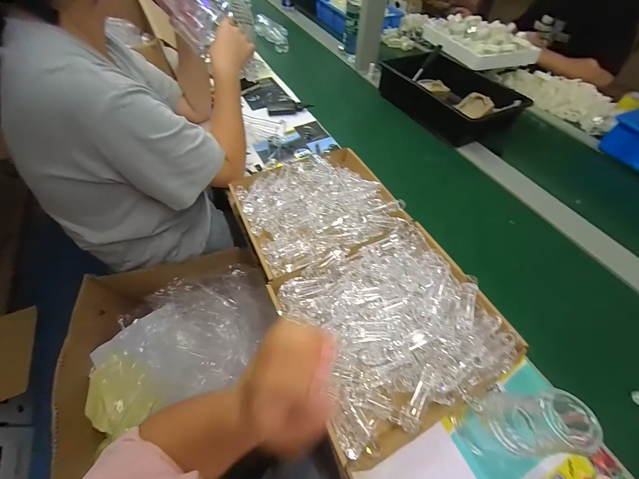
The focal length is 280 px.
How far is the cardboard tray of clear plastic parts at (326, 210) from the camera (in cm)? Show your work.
Opposite edges: (252, 240), (383, 186)
True span ~ 30.4 cm
Span in pixels = sqrt((383 - 252)**2 + (240 - 186)**2) = 142 px
Depth = focal length * true span / span in pixels = 280 * 30.4 / 142 = 59.9 cm
